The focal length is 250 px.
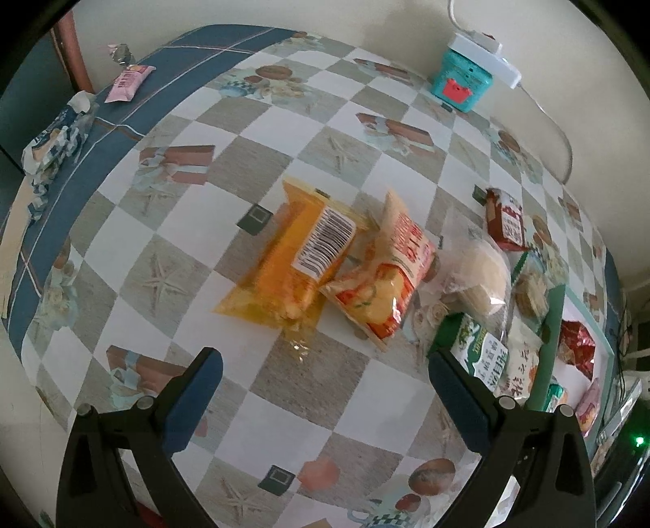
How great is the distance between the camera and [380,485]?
146 millimetres

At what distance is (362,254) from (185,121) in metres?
0.243

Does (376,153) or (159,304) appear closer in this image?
(159,304)

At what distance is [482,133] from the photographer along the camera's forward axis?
0.280 metres

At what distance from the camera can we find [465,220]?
176 mm

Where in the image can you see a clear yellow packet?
(284, 260)

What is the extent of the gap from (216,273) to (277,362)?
7.8 centimetres

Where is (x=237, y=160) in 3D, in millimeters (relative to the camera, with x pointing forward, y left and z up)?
(200, 79, 108)

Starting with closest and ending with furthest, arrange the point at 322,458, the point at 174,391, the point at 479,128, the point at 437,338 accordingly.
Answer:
the point at 174,391 → the point at 322,458 → the point at 437,338 → the point at 479,128

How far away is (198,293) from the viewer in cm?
16.7

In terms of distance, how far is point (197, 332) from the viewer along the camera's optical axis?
16.0cm

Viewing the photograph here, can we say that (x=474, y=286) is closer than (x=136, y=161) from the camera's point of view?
Yes

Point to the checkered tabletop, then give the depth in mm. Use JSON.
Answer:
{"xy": [228, 162], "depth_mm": 199}

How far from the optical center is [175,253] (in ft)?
0.562

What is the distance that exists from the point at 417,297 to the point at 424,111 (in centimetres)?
26.4

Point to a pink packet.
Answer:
[128, 83]

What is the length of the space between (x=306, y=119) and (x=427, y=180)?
142 mm

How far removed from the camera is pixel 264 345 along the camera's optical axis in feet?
0.542

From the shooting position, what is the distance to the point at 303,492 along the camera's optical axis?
13.7cm

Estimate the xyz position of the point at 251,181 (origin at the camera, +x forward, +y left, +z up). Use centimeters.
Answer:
(19.6, 6.2, 8.4)

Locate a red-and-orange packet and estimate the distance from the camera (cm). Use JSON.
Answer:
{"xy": [386, 280], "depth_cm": 14.7}
